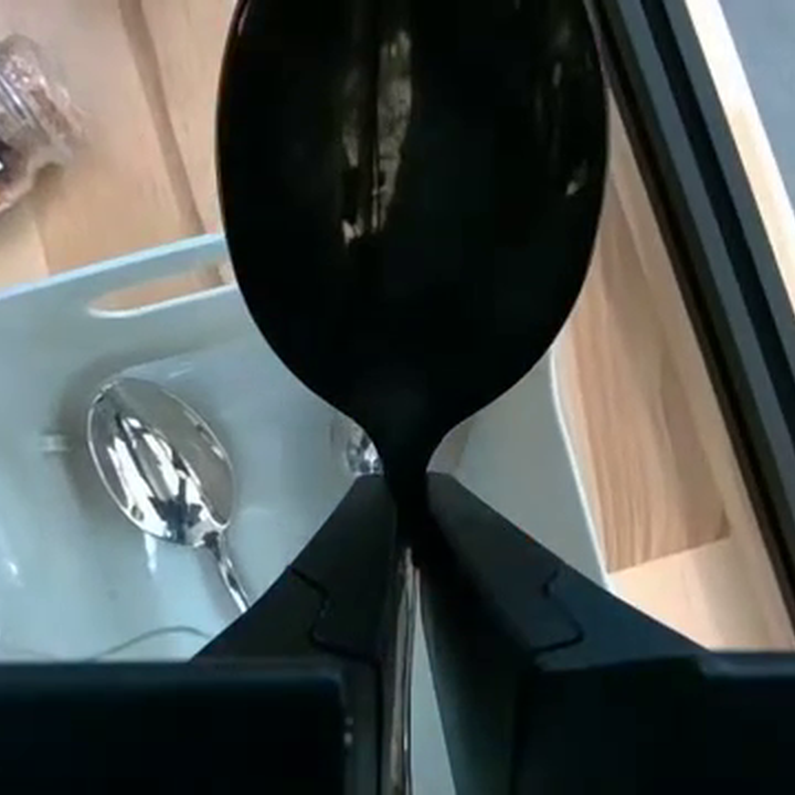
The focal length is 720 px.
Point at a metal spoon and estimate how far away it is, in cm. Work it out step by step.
Position in the image: (160, 480)
Edge pixels: (142, 530), (225, 447)
Apparent size = √((225 − 142)² + (530 − 447)²) = 117 px
Real size ≈ 3.2 cm
Distance from the camera = focal length × real size / apparent size = 720 × 3.2 / 117 = 19.7 cm
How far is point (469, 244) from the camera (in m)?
0.09
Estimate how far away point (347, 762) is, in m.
0.04
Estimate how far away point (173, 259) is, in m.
0.15
